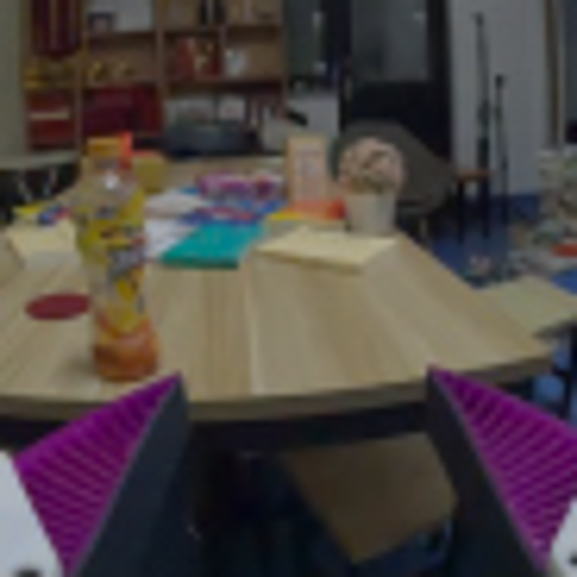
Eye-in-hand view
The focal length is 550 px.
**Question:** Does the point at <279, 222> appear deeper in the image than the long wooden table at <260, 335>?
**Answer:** Yes

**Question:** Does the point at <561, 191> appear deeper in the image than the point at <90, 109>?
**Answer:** No

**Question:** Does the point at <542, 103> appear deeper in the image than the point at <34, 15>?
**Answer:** Yes

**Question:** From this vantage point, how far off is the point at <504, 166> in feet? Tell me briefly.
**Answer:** The depth of the point at <504, 166> is 13.0 feet.

